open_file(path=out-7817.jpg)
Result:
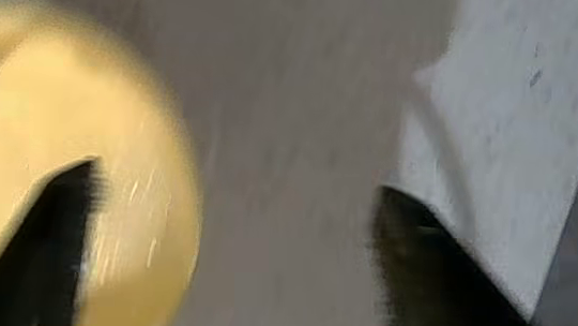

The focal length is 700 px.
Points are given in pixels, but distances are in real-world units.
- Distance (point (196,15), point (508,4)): 4.6 inches
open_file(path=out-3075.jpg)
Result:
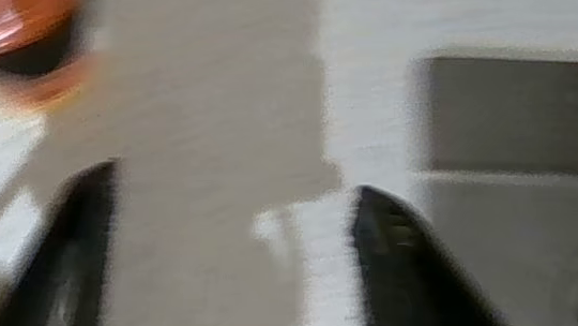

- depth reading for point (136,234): 12.1 inches
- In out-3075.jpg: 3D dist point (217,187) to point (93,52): 3.4 inches
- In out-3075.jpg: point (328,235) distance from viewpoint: 12.9 inches
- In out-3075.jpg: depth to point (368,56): 13.8 inches
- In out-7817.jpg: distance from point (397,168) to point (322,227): 1.4 inches
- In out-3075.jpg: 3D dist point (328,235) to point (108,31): 5.5 inches
